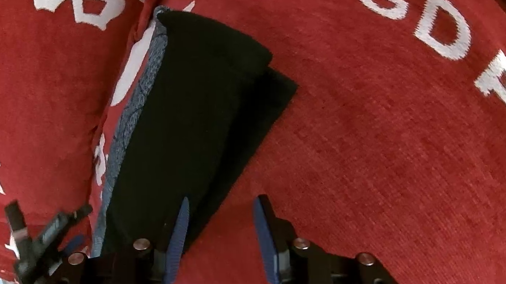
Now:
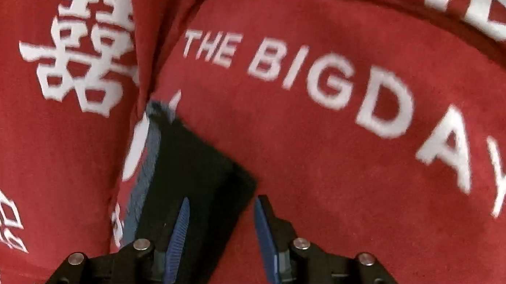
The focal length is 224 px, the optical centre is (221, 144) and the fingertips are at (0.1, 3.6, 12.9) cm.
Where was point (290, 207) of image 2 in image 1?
[336, 120]
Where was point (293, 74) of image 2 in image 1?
out of view
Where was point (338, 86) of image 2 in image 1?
[393, 0]
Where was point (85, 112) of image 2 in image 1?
[79, 23]
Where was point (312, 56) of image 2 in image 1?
out of view
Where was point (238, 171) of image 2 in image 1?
[271, 73]
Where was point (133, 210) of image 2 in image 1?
[122, 134]
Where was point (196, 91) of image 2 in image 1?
out of view
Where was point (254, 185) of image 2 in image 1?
[291, 92]
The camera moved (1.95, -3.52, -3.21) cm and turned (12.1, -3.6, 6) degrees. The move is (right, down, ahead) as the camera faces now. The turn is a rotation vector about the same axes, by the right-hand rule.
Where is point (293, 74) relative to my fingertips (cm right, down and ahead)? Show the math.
In image 1: out of view, so can't triangulate
Estimated depth ~ 13.7 cm
Right of the camera ~ 4.7 cm
Down from the camera ~ -4.6 cm
From the fingertips = (right, down, depth) - fingertips = (4.7, -4.6, 13.7) - (0.1, 3.6, 12.9) = (4.6, -8.2, 0.8) cm
Would the fingertips close on that exact spot? no
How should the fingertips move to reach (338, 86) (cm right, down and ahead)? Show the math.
In image 1: (393, 0)
Lens distortion: too large to triangulate
Estimated depth ~ 11.3 cm
Right of the camera ~ 6.8 cm
Down from the camera ~ -3.4 cm
From the fingertips = (right, down, depth) - fingertips = (6.8, -3.4, 11.3) - (0.1, 3.6, 12.9) = (6.7, -7.0, -1.6) cm
Would the fingertips close on that exact spot? no
